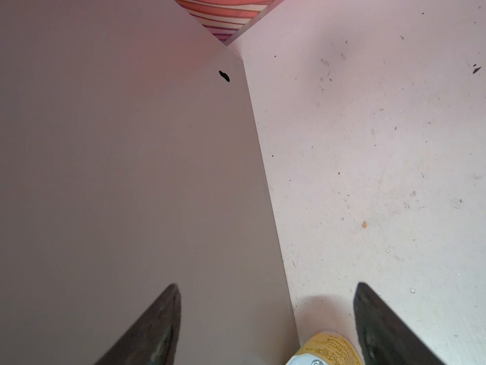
Operator: Operator question: how far should I jog the arm left/right and up/down to center on the yellow can? (in centimetres)
Robot: 7.2 centimeters to the right; 19.3 centimeters down
Operator: Distance the end effector must still advance to come level with the yellow can? (in centimetres)
Robot: Approx. 7.3 centimeters
